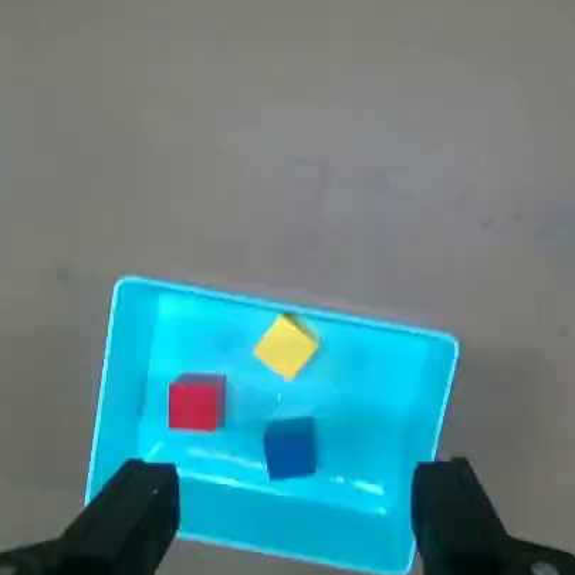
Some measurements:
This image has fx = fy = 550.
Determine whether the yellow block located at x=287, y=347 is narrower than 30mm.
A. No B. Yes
A.
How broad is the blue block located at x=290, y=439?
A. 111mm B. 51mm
B.
